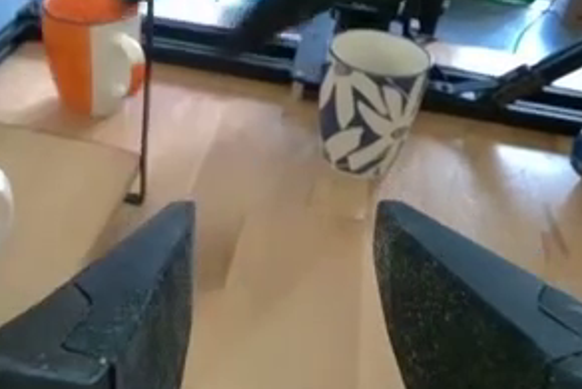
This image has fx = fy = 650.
the cream mug @ 371,104 length (cm): 12.5
grip width for the cream mug @ 371,104 (cm): 8.0
the cream mug @ 371,104–the orange-red mug @ 86,46 distance (cm): 24.0
